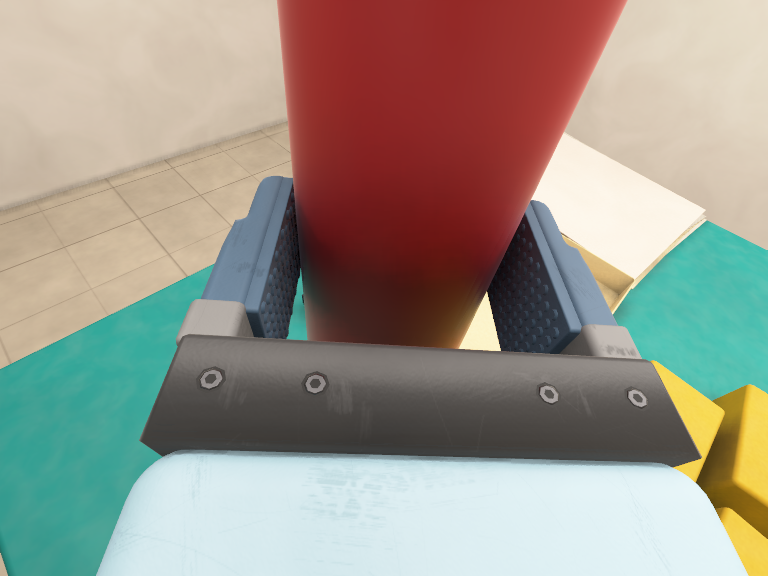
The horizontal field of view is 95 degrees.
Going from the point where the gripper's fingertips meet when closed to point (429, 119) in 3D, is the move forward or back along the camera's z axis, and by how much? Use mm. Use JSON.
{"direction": "back", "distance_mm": 64}

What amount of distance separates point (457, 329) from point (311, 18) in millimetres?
97

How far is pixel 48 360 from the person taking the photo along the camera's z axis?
2.032 feet

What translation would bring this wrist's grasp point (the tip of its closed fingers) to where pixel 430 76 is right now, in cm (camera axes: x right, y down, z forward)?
(0.2, -1.5, -7.0)

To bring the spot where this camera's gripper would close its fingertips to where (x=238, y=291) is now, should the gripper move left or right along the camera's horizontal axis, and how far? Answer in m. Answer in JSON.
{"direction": "left", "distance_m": 0.039}

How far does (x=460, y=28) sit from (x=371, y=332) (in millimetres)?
84

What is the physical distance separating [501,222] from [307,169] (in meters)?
0.050

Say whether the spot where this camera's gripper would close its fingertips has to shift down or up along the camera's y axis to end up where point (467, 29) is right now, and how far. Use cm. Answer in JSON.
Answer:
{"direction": "up", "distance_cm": 1.9}

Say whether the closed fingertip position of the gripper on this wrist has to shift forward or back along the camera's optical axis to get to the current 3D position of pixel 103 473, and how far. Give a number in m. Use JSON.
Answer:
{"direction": "forward", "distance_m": 0.395}

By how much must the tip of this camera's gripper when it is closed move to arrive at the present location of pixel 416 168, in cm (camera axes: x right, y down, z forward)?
(0.0, -0.4, -5.7)

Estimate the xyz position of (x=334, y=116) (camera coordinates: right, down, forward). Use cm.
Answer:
(-1.0, -3.5, 7.1)

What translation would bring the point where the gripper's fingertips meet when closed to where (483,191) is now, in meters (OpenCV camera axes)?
(0.016, -0.001, -0.051)

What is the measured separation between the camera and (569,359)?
0.072m

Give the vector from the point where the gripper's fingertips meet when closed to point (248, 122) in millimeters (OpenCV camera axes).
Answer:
(-956, -1139, 2349)

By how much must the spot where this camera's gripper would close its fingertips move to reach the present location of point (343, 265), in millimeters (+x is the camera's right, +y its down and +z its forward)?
(-18, 14, -30)

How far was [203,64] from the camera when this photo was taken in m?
2.064

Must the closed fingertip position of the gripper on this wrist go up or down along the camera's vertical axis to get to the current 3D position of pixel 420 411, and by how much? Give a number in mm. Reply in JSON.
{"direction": "down", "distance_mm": 42}

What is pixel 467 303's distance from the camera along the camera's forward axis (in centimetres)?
11.4

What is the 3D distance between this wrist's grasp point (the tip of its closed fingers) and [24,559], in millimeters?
683

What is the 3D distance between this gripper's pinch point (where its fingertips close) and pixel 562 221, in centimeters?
101.2
